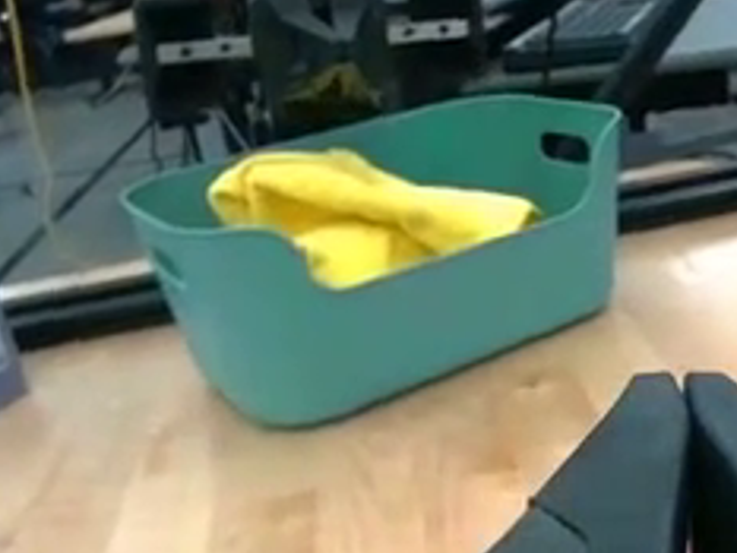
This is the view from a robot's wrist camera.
> Give the depth of the teal bin at x=400, y=327 relative to the camera. In mm, please. Digits only.
568
> Which is farther out, the surface at x=457, y=112 or the surface at x=548, y=371?
surface at x=457, y=112
> What is the depth value of the surface at x=185, y=406? In mm, please. Digits only.
650
> Let me know the depth of the surface at x=71, y=93. In mm, please. Digits only.
6057
> Tell me which of the surface at x=672, y=466 and the surface at x=504, y=380 is more distant from the lens.
surface at x=504, y=380
